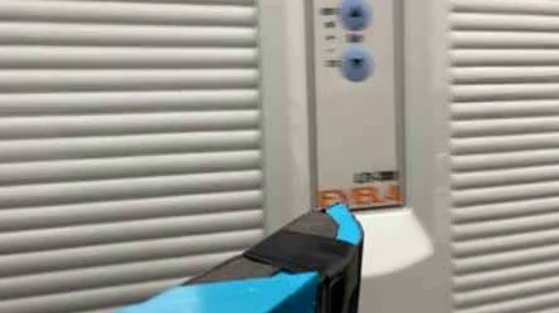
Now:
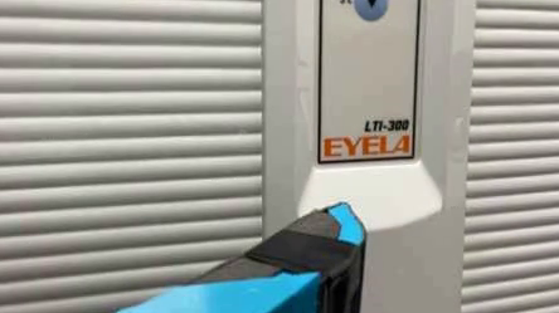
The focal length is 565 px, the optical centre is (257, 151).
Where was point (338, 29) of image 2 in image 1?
[327, 89]
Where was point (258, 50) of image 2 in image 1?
[256, 108]
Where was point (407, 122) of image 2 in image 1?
[395, 173]
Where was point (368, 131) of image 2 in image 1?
[359, 182]
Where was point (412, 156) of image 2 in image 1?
[402, 204]
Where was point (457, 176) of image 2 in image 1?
[444, 220]
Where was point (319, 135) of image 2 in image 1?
[314, 186]
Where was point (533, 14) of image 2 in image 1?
[503, 69]
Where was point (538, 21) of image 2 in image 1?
[508, 76]
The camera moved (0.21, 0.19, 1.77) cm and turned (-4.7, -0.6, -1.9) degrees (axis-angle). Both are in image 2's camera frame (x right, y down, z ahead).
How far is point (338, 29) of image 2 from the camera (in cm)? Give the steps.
Same point in image 1: (327, 89)
Lens distortion: small
Without the rotation = (327, 89) rotated by (4.7, 0.6, 1.9) degrees = (337, 44)
Disparity in y = 44 - 29 = 15 px
Pixels from centre = 44 - 151 = -107 px
Depth = (focal length * move down - pixels from centre * move ahead) / disparity = (565 * 0.19 - (-107) * 1.77) / 15 = (107.35 - (-189.39)) / 15 = 296.74 / 15 = 19.8 cm
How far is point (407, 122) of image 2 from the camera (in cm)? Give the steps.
Same point in image 1: (395, 173)
Lens distortion: small
Without the rotation = (395, 173) rotated by (4.7, 0.6, 1.9) degrees = (401, 131)
Disparity in y = 131 - 122 = 9 px, too small to triangulate
Depth by eye ≈ 21.4 cm
